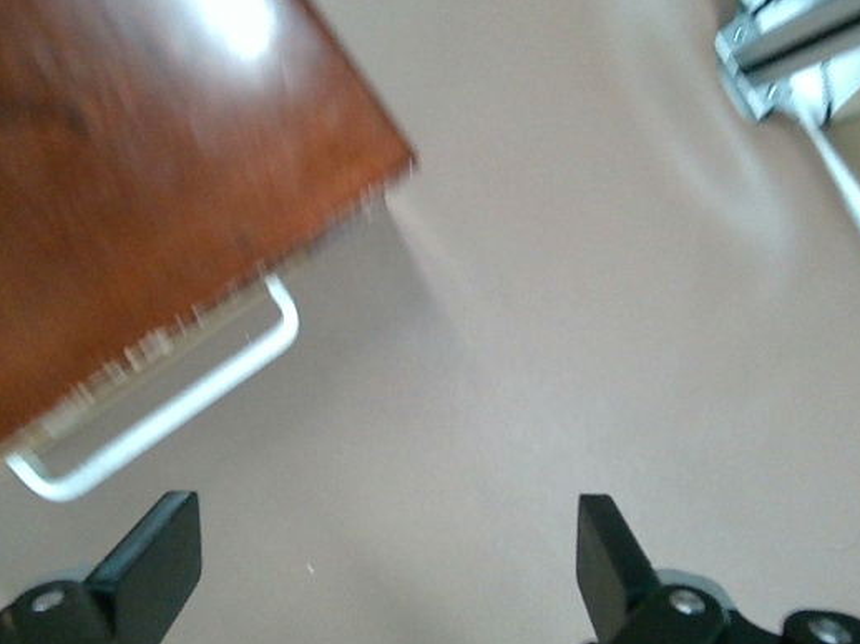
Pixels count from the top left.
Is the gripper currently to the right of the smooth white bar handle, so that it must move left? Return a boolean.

True

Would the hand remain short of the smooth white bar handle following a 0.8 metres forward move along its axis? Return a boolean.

False

